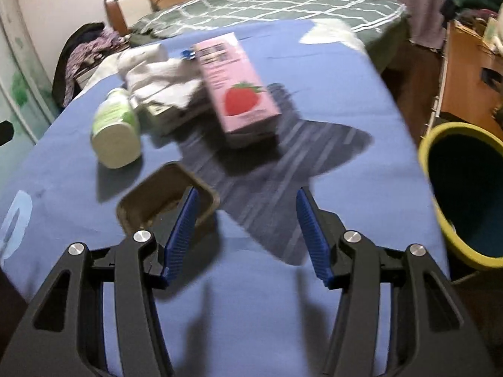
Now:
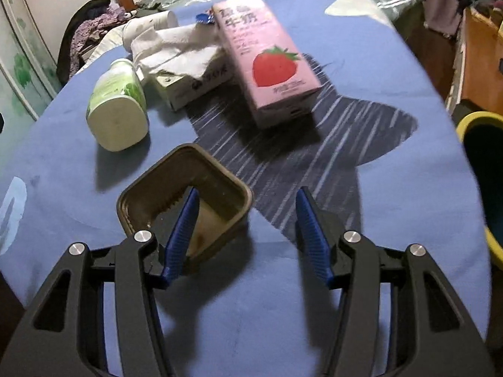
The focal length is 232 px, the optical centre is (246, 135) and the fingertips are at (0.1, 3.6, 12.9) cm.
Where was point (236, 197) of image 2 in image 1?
[207, 205]
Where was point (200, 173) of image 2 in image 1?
[183, 184]
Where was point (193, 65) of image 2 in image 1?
[179, 97]
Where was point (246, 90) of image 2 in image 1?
[220, 118]
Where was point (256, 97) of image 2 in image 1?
[226, 123]
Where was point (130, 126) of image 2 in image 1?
[128, 147]
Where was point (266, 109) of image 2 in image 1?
[235, 133]
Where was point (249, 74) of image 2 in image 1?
[222, 106]
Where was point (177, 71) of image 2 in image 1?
[165, 102]
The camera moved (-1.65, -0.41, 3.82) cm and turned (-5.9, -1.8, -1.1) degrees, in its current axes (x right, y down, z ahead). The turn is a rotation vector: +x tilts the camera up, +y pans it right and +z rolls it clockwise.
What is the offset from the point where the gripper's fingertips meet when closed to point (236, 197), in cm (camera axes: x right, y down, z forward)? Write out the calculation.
In image 1: (207, 205)
Lens distortion: small
With the camera's turn undone = (207, 205) rotated by (5.9, 1.8, 1.1) degrees = (214, 179)
Shift in x = 214 - 236 = -22 px
Pixels from centre = 214 - 246 = -32 px
Depth = (focal length * move right - pixels from centre * move ahead) / shift = (232 * (-1.65) - (-32) * 3.82) / (-22) = (-382.8 - (-122.24)) / (-22) = -260.56 / (-22) = 11.8 cm
Right of the camera = (x - centre x) * depth / focal length = (236 - 246) * 11.8 / 232 = -0.5 cm
Down from the camera = (y - centre y) * depth / focal length = (197 - 135) * 11.8 / 232 = 3.2 cm
Offset = (right, down, depth) - fingertips = (-0.5, 3.2, 11.8) - (0.1, 3.6, 12.9) = (-0.6, -0.4, -1.1) cm
If I closed now, would that point be between the fingertips? yes
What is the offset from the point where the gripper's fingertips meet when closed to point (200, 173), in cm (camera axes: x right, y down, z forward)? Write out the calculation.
In image 1: (183, 184)
Lens distortion: too large to triangulate
Estimated depth ~ 14.5 cm
Right of the camera = (x - centre x) * depth / focal length = (200 - 246) * 14.5 / 232 = -2.9 cm
Down from the camera = (y - centre y) * depth / focal length = (173 - 135) * 14.5 / 232 = 2.4 cm
Offset = (right, down, depth) - fingertips = (-2.9, 2.4, 14.5) - (0.1, 3.6, 12.9) = (-3.0, -1.2, 1.6) cm
If I closed now, would that point be between the fingertips? no
